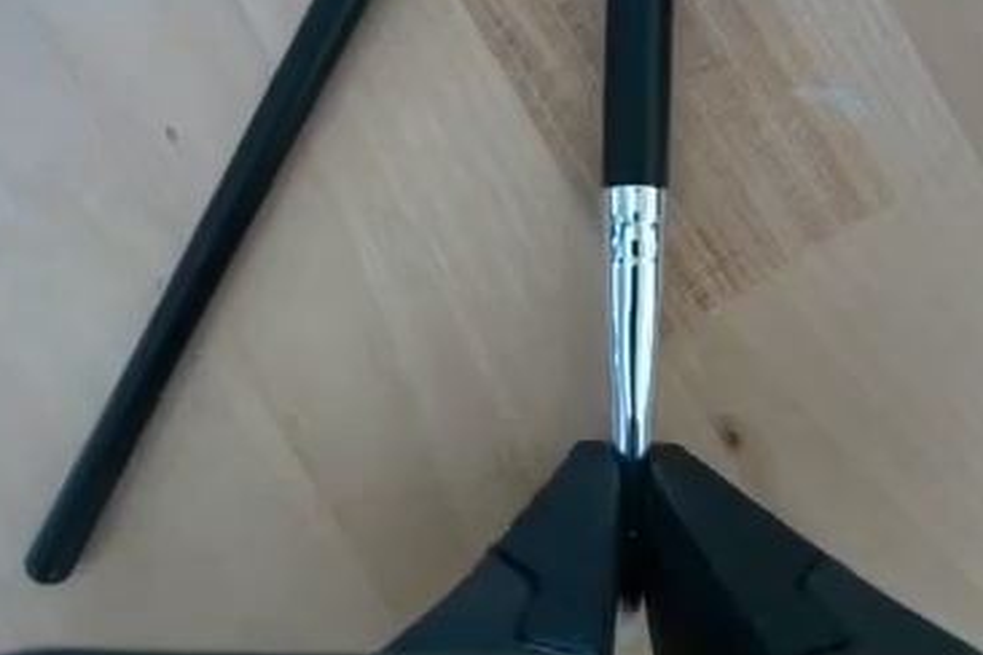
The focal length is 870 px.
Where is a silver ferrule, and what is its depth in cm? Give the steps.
Location: (632, 202)
Endpoints: (635, 186), (635, 457)
Apparent span = 457 - 186 = 271 px
True span: about 2.7 cm
Distance from the camera = focal length * true span / apparent span = 870 * 2.7 / 271 = 8.7 cm
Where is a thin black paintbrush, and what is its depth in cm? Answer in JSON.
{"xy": [226, 226], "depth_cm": 8.3}
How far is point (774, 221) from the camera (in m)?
0.086
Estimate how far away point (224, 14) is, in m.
0.082
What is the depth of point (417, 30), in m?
0.083
